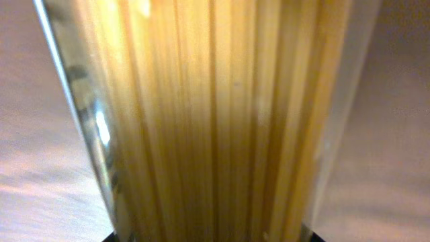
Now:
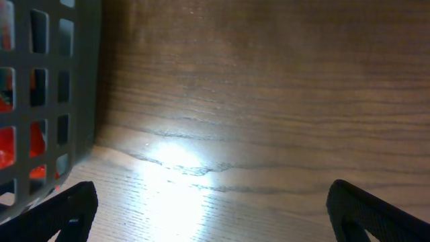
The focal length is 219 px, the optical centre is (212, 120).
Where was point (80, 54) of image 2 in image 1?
out of view
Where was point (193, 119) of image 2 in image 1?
out of view
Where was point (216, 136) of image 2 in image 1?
out of view
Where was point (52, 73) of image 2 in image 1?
out of view
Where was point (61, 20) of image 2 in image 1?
out of view
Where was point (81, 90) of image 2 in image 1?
out of view
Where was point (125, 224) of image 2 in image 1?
out of view
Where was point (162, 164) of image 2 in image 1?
out of view
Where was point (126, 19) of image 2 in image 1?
out of view
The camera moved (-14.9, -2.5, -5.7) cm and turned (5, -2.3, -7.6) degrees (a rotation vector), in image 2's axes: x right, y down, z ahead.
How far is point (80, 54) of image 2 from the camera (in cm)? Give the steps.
Same point in image 1: out of view, so can't triangulate
Depth by eye ≈ 18.1 cm
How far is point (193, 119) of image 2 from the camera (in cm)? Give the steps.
Same point in image 1: out of view, so can't triangulate
Depth by eye ≈ 20.7 cm
